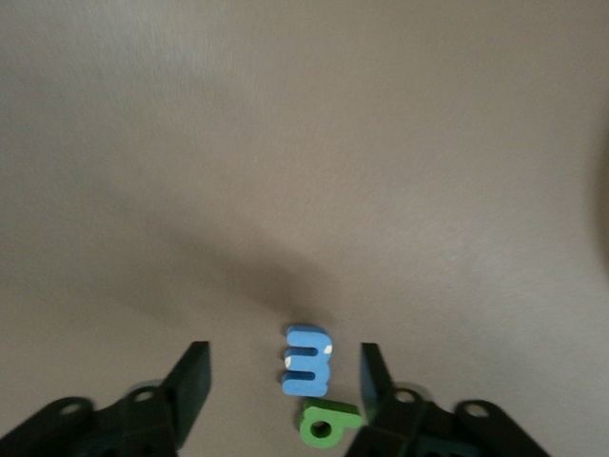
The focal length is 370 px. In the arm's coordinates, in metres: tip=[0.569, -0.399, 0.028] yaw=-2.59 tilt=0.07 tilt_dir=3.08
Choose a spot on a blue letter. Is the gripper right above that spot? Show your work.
Blue letter: at (306, 360)
Going straight down, the gripper lands at: (284, 341)
Gap right in the picture ≈ 0.011 m
Gap up in the picture ≈ -0.008 m
Picture right, in the arm's axes = (cos(yaw), sin(yaw)) = (cos(-2.59), sin(-2.59)) = (-0.852, -0.524)
Picture up, in the arm's axes = (-sin(yaw), cos(yaw)) = (0.524, -0.852)
Move = gap right × picture right + gap up × picture up = 0.011 × (-0.852, -0.524) + (-0.008) × (0.524, -0.852) = (-0.014, 0.001) m
Goal = tip + move = (0.569, -0.399) + (-0.014, 0.001) = (0.555, -0.398) m
Length of the move = √((-0.014)² + 0.001²) = 0.014 m
Lined up (within 0.02 m)? 0.014 < 0.02, so yes
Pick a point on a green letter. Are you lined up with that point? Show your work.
Green letter: at (328, 421)
Going straight down, the gripper lands at: (284, 341)
Gap right in the picture ≈ 0.023 m
Gap up in the picture ≈ -0.043 m
Picture right, in the arm's axes = (cos(yaw), sin(yaw)) = (cos(-2.59), sin(-2.59)) = (-0.852, -0.524)
Picture up, in the arm's axes = (-sin(yaw), cos(yaw)) = (0.524, -0.852)
Move = gap right × picture right + gap up × picture up = 0.023 × (-0.852, -0.524) + (-0.043) × (0.524, -0.852) = (-0.042, 0.025) m
Goal = tip + move = (0.569, -0.399) + (-0.042, 0.025) = (0.527, -0.374) m
Length of the move = √((-0.042)² + 0.025²) = 0.049 m
Lined up (within 0.02 m)? 0.049 ≥ 0.02, so no
